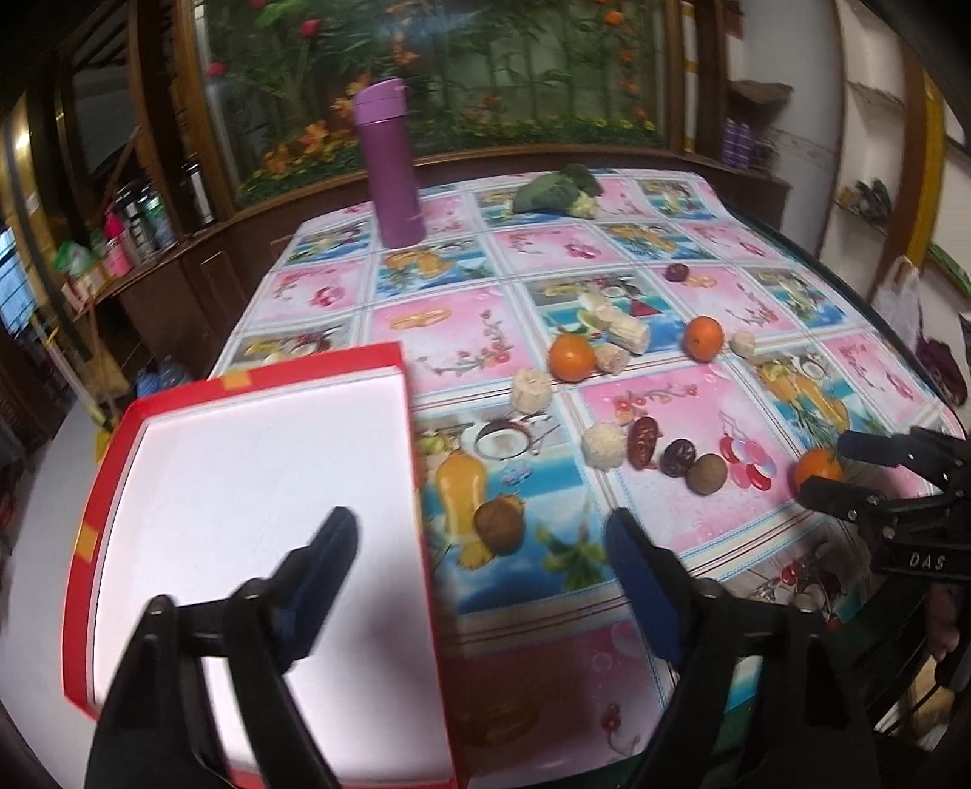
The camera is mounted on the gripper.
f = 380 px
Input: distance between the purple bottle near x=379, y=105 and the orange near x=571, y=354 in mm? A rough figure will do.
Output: 357
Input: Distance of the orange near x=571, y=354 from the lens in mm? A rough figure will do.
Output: 236
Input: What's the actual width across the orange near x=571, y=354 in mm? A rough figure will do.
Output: 31
